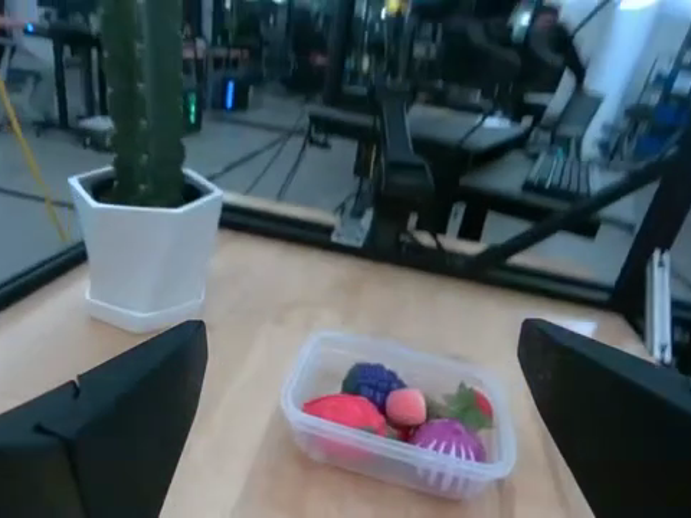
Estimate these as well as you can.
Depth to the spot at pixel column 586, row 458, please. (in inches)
Somewhere near 3.4 in.
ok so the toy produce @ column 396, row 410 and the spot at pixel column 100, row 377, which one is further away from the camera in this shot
The toy produce @ column 396, row 410 is the farther one.
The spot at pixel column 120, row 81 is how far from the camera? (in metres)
I'd say 0.387 m.
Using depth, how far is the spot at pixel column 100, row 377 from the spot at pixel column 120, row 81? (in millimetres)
Approximately 388 mm.
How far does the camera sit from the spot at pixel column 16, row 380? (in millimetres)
364 mm from the camera.
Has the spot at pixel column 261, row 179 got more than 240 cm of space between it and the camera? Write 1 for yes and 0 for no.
1
